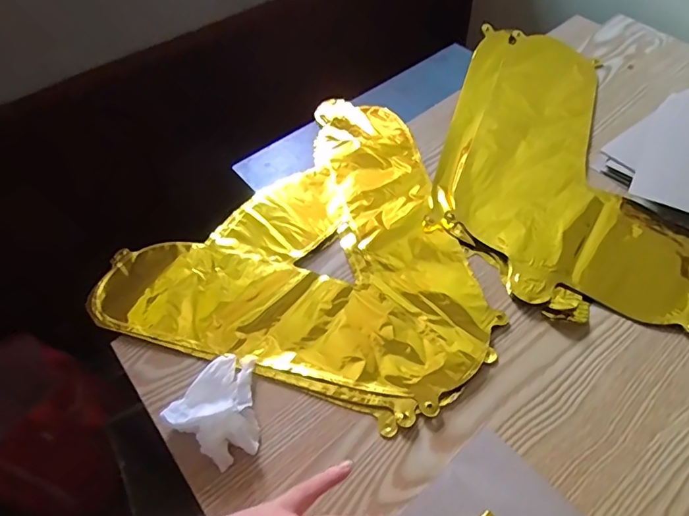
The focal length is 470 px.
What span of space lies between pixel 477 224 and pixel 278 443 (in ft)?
0.950

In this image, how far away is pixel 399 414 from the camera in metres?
0.385

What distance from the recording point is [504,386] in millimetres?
398

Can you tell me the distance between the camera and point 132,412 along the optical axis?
856 millimetres

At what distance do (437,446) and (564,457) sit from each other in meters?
0.096

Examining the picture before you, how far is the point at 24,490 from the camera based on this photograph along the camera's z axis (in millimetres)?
821

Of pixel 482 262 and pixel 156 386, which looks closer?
pixel 156 386

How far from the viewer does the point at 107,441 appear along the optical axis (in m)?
0.845

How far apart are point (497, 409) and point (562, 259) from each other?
0.169 metres

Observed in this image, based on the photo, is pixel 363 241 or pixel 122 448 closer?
pixel 363 241

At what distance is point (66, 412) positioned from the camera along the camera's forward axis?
0.819 m

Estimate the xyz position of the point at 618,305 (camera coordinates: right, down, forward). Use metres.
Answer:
(0.251, 0.043, 0.436)

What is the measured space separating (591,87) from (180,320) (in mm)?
583

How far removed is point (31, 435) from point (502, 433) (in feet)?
2.605

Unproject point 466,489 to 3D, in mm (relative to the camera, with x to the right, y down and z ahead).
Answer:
(90, 171, 350)

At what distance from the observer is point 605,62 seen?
65.5 cm

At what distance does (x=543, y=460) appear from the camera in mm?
363

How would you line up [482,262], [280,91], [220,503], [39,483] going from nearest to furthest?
1. [220,503]
2. [482,262]
3. [39,483]
4. [280,91]

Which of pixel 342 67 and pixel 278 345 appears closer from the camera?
pixel 278 345

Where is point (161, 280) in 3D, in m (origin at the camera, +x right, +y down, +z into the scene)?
(-0.186, 0.022, 0.482)

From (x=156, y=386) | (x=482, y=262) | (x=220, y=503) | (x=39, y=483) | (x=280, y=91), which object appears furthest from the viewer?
(x=280, y=91)

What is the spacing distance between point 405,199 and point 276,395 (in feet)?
0.819

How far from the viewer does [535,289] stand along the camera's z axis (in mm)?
442
